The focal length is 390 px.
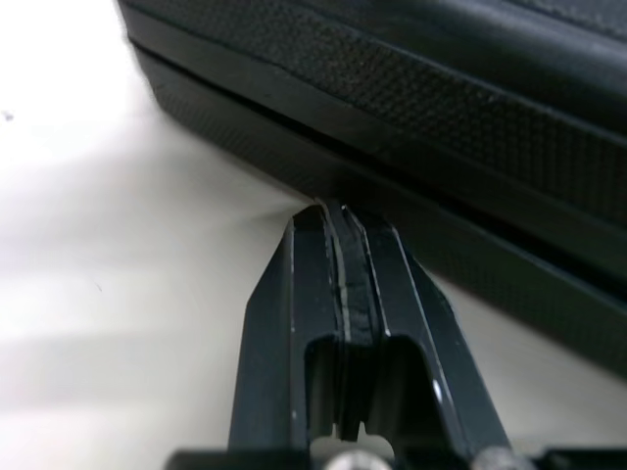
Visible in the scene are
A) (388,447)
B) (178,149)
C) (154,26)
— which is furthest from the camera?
(178,149)

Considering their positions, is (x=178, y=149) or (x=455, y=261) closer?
(x=455, y=261)

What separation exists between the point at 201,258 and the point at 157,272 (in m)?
0.01

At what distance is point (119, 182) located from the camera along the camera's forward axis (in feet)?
0.36

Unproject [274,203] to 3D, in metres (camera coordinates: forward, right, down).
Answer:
(0.105, -0.011, -0.009)

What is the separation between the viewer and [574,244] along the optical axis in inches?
2.64

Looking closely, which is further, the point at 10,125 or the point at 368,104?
the point at 10,125

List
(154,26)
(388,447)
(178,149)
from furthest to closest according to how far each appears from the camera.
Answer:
(178,149), (154,26), (388,447)

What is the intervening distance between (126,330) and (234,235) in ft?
0.11

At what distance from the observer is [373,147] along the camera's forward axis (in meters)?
0.07

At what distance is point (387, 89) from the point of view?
0.208 feet

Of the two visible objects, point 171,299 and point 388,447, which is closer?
point 388,447

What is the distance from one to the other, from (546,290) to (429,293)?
0.105 ft

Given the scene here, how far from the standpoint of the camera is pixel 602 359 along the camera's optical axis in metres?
0.09

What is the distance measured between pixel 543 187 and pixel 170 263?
8.3 cm

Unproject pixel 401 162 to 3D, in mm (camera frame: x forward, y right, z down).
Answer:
(73, 16, -14)

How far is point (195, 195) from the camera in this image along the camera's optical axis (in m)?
0.11

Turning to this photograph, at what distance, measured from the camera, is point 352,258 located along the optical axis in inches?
2.64

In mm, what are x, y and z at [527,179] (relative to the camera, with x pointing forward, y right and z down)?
(62, 35, -9)

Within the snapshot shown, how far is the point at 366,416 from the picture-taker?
0.203 feet

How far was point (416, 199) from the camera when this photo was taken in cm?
7.7

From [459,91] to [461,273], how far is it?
45 mm

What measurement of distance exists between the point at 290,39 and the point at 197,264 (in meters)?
0.06
